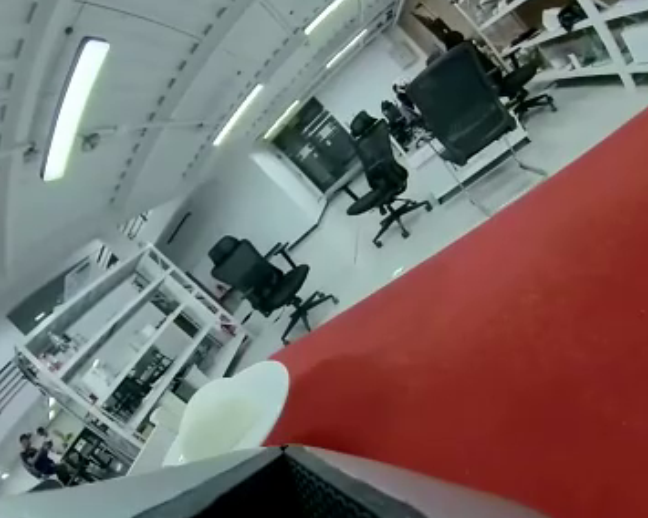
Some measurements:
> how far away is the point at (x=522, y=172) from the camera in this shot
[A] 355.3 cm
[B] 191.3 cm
[B]
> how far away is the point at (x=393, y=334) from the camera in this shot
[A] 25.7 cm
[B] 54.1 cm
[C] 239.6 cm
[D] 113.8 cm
[A]
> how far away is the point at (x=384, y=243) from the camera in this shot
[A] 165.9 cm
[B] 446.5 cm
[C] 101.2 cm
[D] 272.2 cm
[D]
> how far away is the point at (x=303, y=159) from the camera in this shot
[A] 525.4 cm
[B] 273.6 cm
[A]
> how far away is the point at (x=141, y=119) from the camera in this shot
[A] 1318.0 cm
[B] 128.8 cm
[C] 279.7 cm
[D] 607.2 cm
[C]
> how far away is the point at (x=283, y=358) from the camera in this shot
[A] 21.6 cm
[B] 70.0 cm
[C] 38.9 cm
[C]
